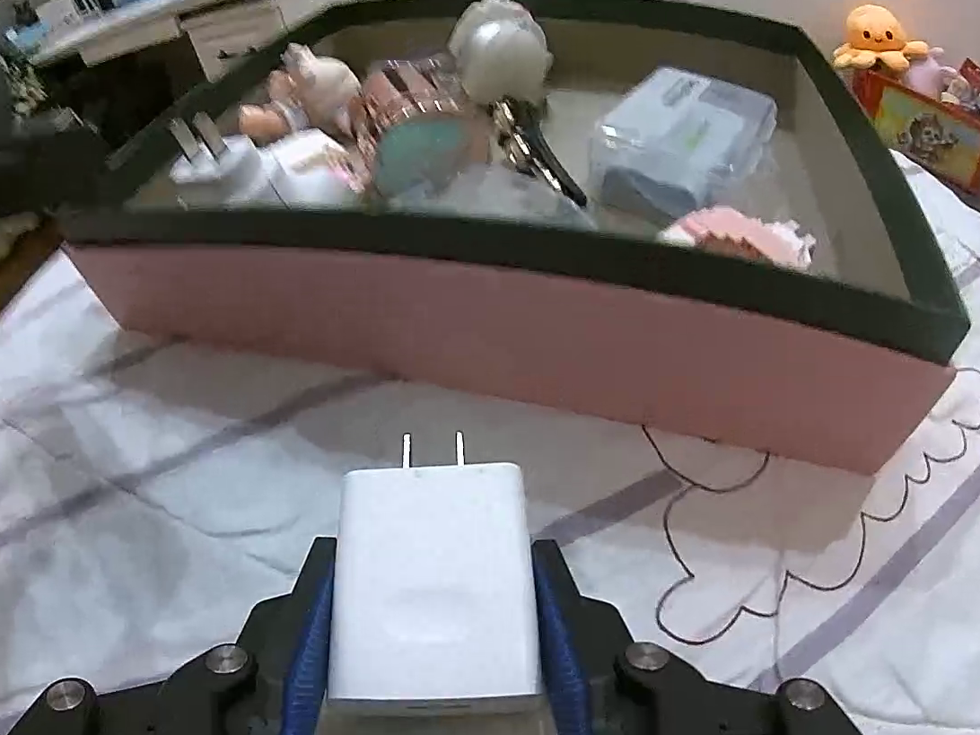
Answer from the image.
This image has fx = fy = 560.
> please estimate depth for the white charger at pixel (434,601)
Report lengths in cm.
9.9 centimeters
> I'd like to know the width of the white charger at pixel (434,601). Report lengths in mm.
38 millimeters
